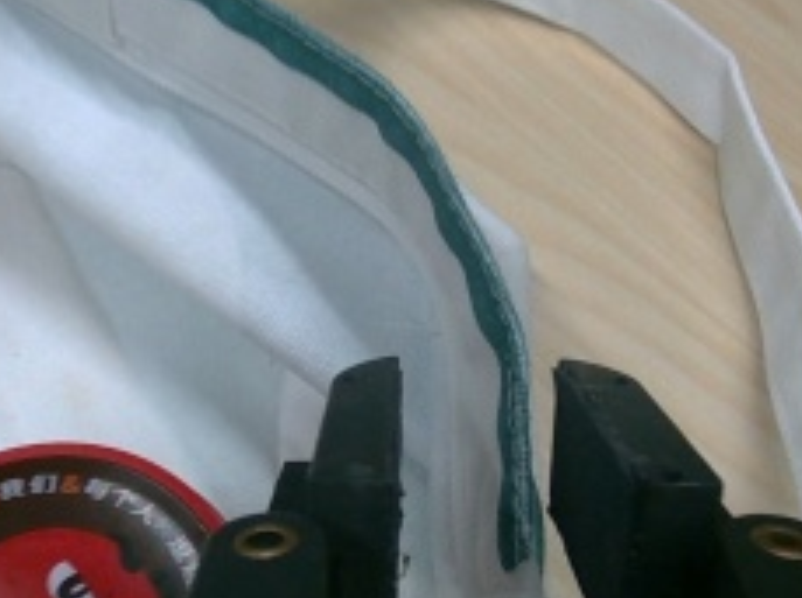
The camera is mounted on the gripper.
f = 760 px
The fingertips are 9 cm off the work surface.
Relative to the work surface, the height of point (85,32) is 7 cm.
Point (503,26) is 0 cm above the work surface.
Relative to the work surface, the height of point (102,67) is 6 cm.
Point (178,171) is 6 cm above the work surface.
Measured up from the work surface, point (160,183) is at 5 cm.
